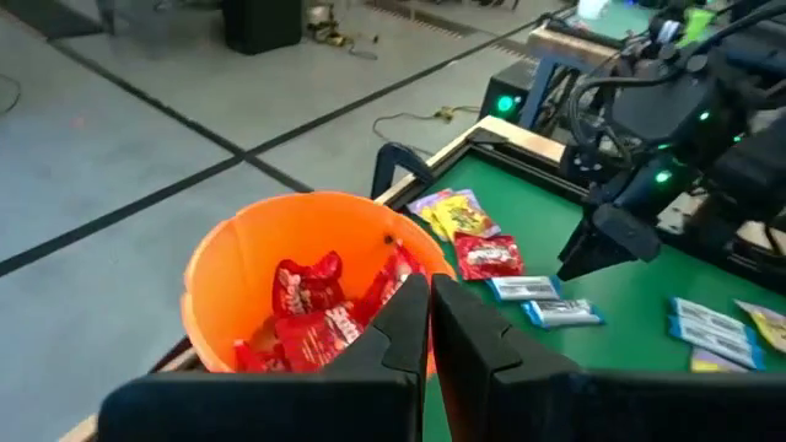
> Taking the red packet located at (489,257) as the reference, is the orange bucket located at (296,226) closer or farther from the camera's point of view?
closer
> which way does the orange bucket located at (296,226) need to move to get to the red packet located at (489,257)? left or right?
right
